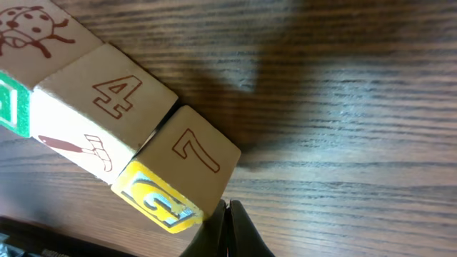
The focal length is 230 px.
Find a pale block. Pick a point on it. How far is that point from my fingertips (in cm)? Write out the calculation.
Where the fingertips would meet: pixel (225, 212), depth ≈ 9.5 cm
Pale block: pixel (102, 103), depth ≈ 6.9 cm
Ahead = object depth − fingertip depth = 6.9 − 9.5 = -2.6 cm
Right of the fingertips ≈ -3.7 cm
Down from the fingertips ≈ -4.2 cm
Straight-line distance = √(ahead² + right² + down²) = √((-2.6)² + (-3.7)² + (-4.2)²) = 6.2 cm
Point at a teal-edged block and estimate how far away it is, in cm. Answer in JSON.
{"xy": [15, 93], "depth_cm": 6.6}
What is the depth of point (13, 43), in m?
0.07
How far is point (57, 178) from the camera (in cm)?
17.5
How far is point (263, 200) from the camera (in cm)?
11.5
